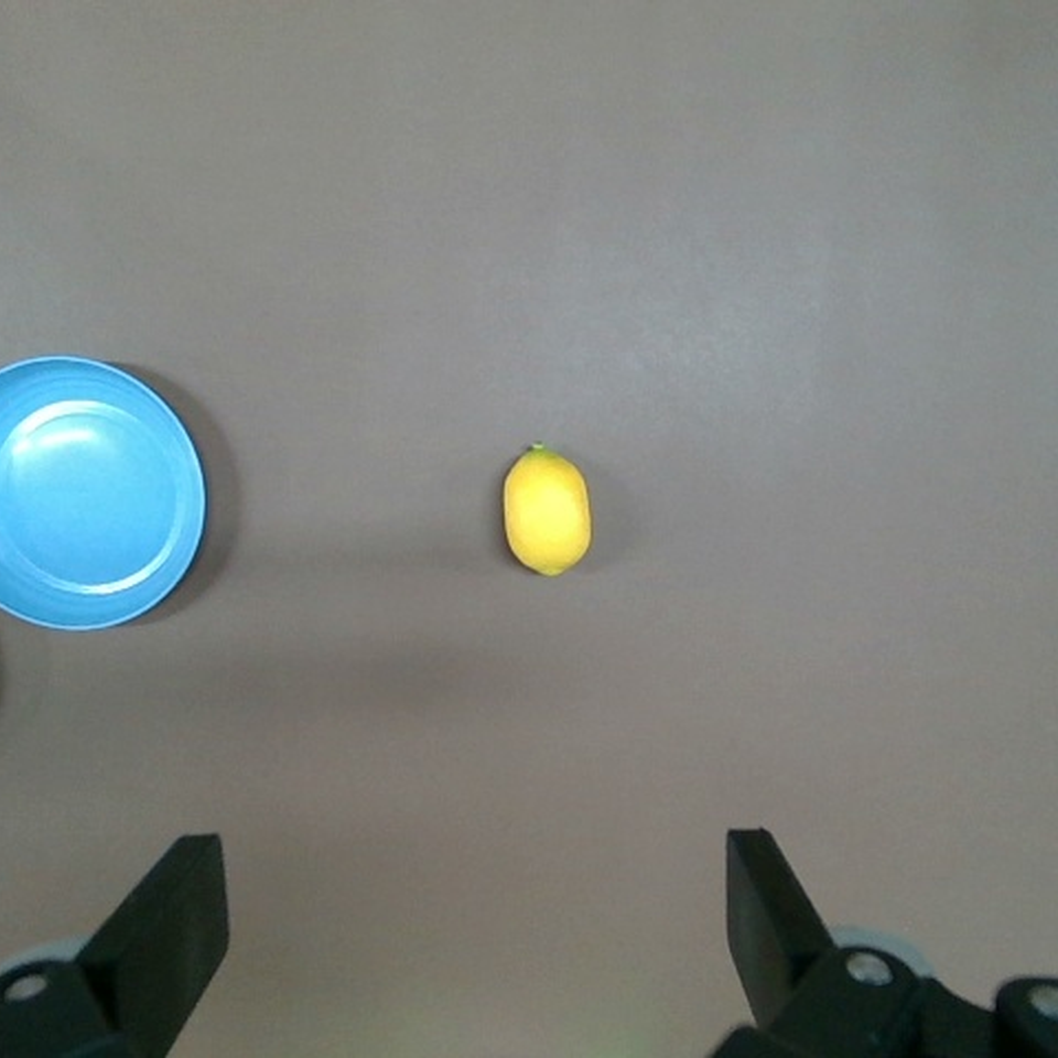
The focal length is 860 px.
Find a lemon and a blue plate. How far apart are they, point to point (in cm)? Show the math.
Lemon: at (545, 490), depth ~ 57.6 cm
Blue plate: at (67, 468), depth ~ 62.7 cm
Gap in the image plane ~ 35.3 cm
Depth gap = 62.7 - 57.6 = 5.1 cm
Distance = sqrt(gap in the image plane**2 + depth gap**2) = sqrt(35.3**2 + 5.1**2) = 35.7 cm
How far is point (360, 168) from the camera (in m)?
0.606
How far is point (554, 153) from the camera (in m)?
0.604
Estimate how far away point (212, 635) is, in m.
0.650
